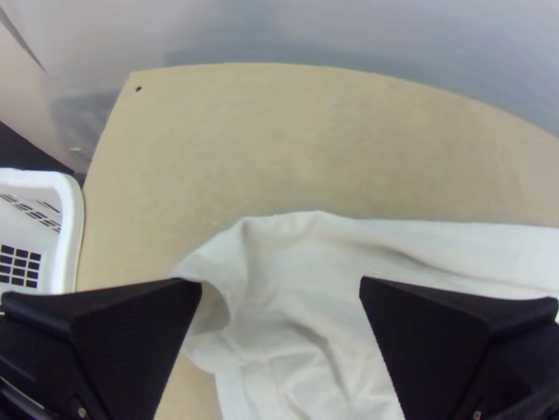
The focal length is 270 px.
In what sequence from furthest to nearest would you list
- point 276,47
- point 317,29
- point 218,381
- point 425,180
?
point 276,47 → point 317,29 → point 425,180 → point 218,381

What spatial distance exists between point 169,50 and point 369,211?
1.210 ft

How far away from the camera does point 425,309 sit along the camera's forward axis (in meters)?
0.06

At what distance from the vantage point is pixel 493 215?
6.55 inches

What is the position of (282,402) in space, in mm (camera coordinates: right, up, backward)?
(2, -119, -135)

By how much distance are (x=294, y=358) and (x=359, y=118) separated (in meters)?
0.18

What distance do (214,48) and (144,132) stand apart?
0.21 m

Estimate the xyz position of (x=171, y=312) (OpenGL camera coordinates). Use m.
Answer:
(-0.036, -0.034, -0.080)

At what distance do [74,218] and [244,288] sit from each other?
15.5 centimetres

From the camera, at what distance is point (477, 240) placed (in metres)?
0.16

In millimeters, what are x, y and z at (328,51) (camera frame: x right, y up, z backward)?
(66, 217, -318)

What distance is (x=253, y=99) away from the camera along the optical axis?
0.670 feet

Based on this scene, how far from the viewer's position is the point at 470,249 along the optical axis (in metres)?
0.16

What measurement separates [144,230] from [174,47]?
0.30 metres

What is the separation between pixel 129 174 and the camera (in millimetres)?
192

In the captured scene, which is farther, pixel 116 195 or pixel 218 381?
pixel 116 195

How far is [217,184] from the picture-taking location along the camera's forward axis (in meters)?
0.18

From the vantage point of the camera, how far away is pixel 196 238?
174mm

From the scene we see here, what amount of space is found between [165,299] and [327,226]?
102 millimetres

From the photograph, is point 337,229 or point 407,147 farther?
point 407,147

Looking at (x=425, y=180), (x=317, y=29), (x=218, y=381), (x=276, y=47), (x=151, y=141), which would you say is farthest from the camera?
(x=276, y=47)

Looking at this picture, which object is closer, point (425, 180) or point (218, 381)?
point (218, 381)

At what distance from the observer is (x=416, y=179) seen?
17.8cm
